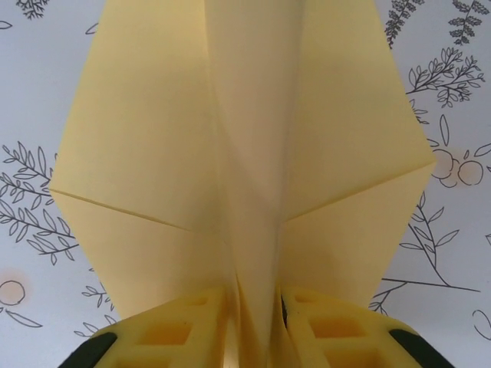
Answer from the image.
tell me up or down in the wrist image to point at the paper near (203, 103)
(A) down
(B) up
B
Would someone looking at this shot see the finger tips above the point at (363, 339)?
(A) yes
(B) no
A
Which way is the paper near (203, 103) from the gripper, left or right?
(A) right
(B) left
B
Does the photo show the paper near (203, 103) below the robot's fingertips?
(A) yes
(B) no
B
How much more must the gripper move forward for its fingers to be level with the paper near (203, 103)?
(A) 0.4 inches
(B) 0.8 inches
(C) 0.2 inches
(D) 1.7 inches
B
